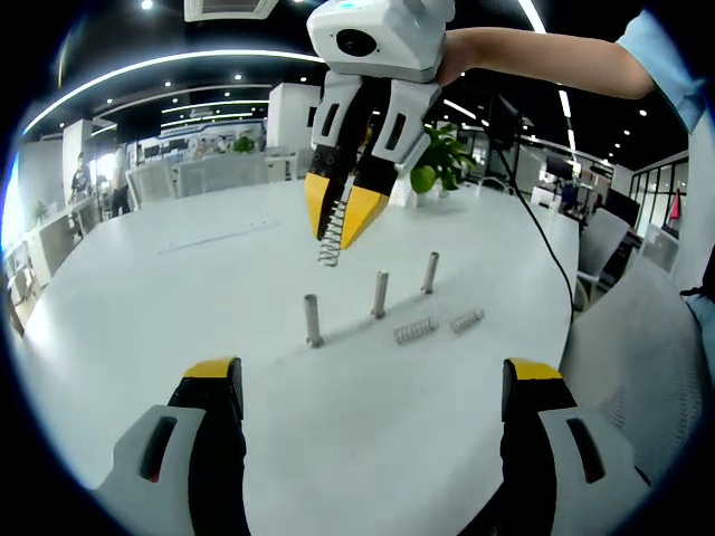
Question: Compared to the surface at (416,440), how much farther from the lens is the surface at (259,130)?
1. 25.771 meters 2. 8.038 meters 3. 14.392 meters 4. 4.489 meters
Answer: 4. 4.489 meters

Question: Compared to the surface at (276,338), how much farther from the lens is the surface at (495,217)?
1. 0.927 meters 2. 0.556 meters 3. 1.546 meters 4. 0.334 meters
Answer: 2. 0.556 meters

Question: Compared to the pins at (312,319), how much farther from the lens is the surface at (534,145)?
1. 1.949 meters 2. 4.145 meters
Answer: 2. 4.145 meters

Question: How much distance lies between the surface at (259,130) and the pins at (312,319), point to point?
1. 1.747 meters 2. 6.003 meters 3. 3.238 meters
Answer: 2. 6.003 meters

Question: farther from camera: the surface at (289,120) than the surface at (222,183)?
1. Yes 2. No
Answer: 1. Yes

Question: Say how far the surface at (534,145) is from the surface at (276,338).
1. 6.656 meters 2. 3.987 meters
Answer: 1. 6.656 meters

